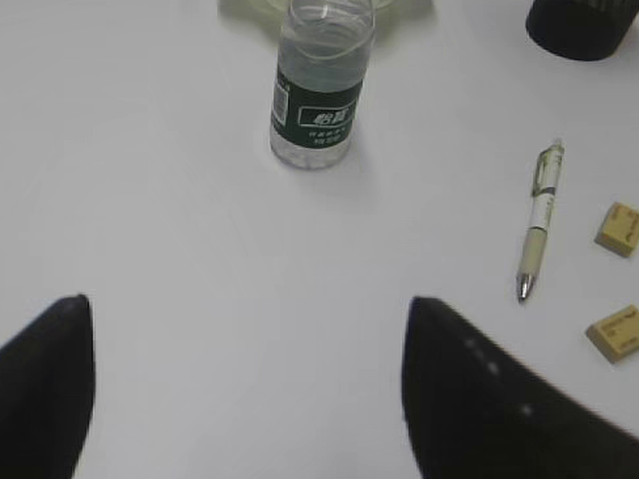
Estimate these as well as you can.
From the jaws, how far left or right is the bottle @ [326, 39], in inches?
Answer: right by 2.0
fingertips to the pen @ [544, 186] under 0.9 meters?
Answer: Yes
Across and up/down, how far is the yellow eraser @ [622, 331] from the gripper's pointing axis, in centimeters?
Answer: right by 21.4 and down by 13.8
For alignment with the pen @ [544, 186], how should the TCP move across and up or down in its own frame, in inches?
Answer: right by 8.0 and down by 3.5
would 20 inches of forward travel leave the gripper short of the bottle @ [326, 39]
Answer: No
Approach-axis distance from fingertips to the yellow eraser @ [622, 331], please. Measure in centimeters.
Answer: 20.8
